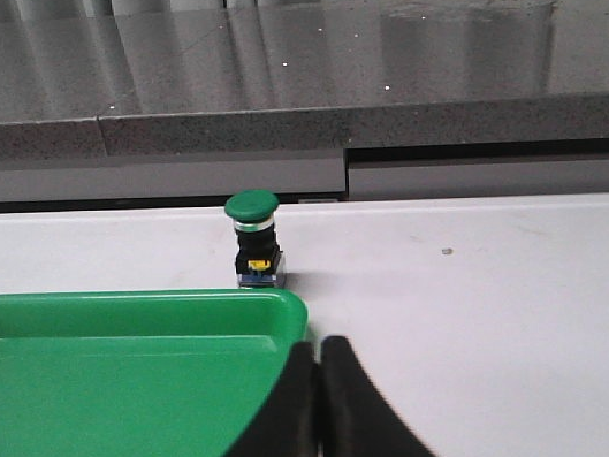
[request] How far does the table near x=502, y=276 lie from the point of view of this shot? Report lengths in cm.
[reply] 42.7 centimetres
[request] Give the depth of the point at x=206, y=202 relative to the camera. Report lengths in cm.
[reply] 58.1 centimetres
[request] Can the camera see the green tray right now? (yes/no)
[reply] yes
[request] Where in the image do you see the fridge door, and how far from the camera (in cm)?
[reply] I can't see the fridge door here.
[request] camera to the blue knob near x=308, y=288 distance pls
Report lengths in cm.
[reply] I'd need a view that shows the blue knob, and this one doesn't.
